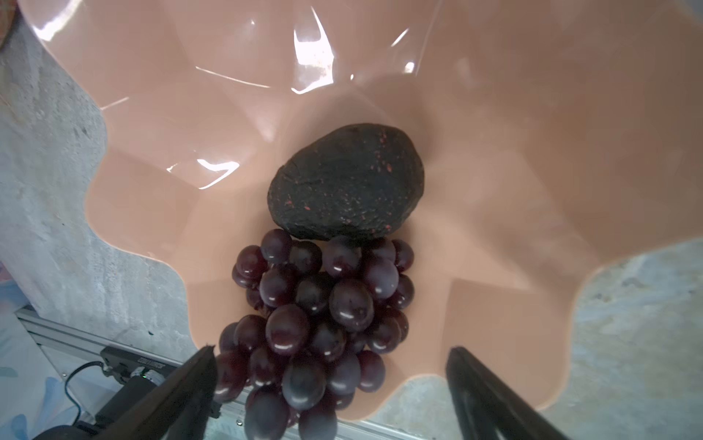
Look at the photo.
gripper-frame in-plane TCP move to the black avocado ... 0 centimetres to the right, then 5 centimetres up
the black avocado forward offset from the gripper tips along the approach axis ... 4 centimetres
